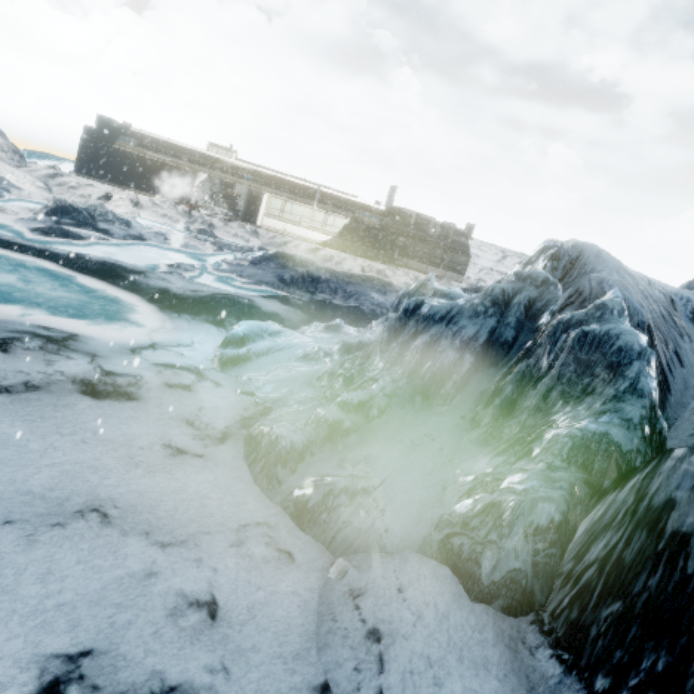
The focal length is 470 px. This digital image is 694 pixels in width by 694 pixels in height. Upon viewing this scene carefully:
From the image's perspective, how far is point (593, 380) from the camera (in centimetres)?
618

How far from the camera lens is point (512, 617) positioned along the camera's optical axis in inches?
211

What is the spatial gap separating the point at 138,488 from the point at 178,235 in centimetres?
2306

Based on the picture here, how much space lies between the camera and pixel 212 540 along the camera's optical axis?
6237 millimetres

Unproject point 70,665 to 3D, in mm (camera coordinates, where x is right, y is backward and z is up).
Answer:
(-2276, -4373, -2594)

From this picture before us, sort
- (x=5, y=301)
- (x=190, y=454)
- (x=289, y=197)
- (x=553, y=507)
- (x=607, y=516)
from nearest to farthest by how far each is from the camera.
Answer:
(x=607, y=516) < (x=553, y=507) < (x=190, y=454) < (x=5, y=301) < (x=289, y=197)

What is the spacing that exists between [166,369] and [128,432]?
2.26m

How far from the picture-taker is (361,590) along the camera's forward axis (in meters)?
5.78

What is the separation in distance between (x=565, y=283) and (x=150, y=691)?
875 centimetres

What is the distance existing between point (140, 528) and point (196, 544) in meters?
0.70

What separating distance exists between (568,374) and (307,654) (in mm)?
4541

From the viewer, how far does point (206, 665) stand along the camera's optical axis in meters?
4.68

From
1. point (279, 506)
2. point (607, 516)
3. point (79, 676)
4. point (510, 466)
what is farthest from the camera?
point (279, 506)

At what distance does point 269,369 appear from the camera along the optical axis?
37.3ft

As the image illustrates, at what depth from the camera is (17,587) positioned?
4941 millimetres

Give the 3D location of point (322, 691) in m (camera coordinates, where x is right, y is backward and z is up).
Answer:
(-0.21, -4.76, -3.13)

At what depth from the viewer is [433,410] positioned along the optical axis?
25.4 feet

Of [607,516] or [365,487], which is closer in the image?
[607,516]

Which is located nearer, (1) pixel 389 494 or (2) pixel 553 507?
(2) pixel 553 507

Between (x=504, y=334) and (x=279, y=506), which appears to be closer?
(x=279, y=506)

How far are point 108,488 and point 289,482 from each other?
2.39m

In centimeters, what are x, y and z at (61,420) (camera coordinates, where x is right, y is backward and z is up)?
(-437, -771, -107)

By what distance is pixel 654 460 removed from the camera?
4672 mm
